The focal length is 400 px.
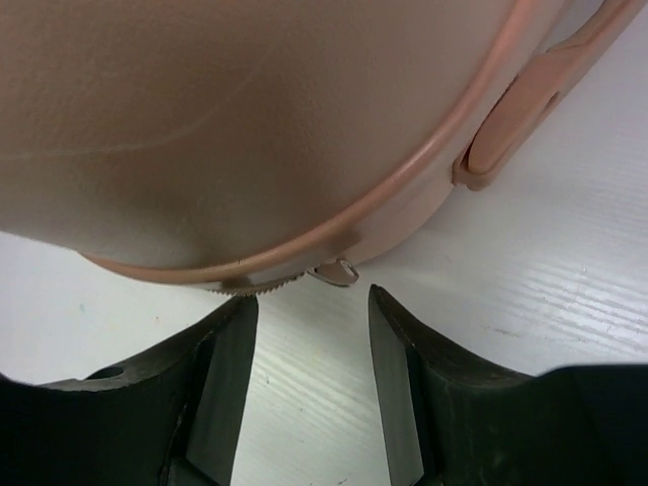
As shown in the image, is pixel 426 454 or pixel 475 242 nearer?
pixel 426 454

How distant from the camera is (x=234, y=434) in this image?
4.41 inches

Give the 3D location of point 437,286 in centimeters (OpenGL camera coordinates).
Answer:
(5.7, -2.0, -20.8)

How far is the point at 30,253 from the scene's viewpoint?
0.32 metres

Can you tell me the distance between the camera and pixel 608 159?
0.20m

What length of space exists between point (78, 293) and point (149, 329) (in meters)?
0.07

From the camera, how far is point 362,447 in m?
0.20

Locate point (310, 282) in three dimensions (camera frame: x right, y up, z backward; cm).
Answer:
(-1.0, -2.1, -23.1)

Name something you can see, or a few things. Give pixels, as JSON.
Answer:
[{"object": "moulded peach handle", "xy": [516, 112]}]

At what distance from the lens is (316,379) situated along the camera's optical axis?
0.719 feet

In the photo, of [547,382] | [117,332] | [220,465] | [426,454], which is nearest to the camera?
[547,382]

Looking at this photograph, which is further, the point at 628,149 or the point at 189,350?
the point at 628,149

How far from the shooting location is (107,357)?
26.8cm

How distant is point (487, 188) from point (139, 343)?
23.4 centimetres

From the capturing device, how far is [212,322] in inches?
4.30

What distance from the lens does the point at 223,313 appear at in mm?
118

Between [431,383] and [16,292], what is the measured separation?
0.36m

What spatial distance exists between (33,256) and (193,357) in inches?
12.09
